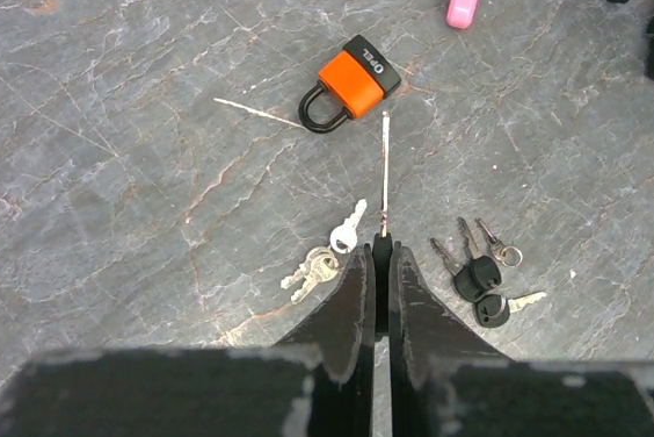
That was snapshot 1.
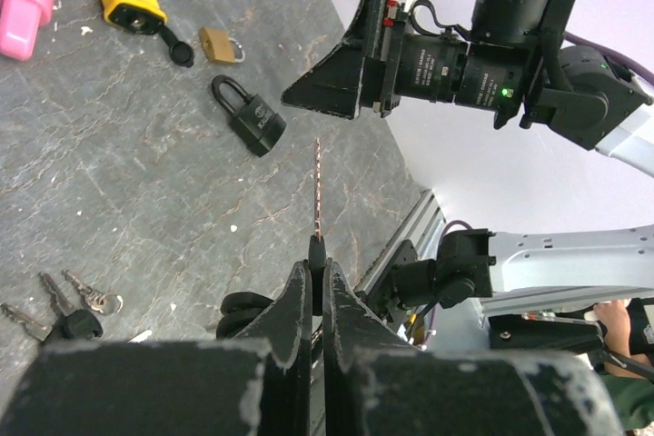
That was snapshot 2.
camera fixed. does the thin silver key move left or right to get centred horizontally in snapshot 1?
Left.

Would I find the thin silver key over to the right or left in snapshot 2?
Left.

